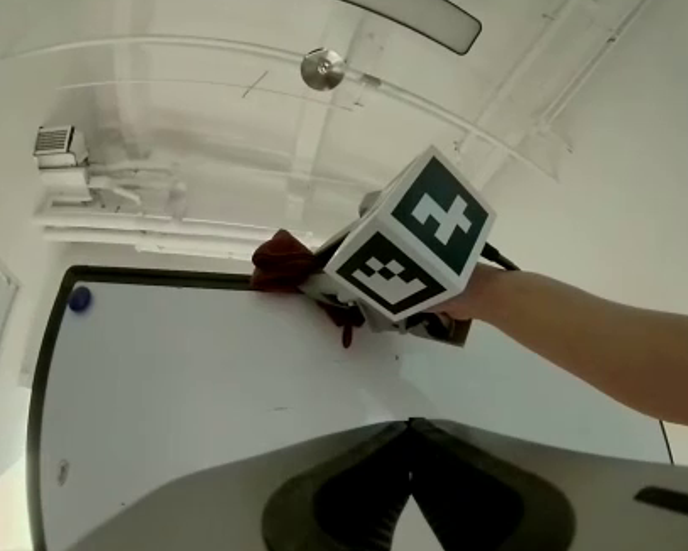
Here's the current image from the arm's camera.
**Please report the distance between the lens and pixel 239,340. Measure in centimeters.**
approximately 25.5 centimeters

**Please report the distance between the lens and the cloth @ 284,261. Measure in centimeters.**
approximately 26.5 centimeters

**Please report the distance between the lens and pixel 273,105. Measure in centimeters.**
approximately 190.8 centimeters

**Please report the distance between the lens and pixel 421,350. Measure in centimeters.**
approximately 30.4 centimeters

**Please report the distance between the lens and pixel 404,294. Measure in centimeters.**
approximately 14.7 centimeters

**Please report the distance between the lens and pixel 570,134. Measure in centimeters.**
approximately 143.6 centimeters

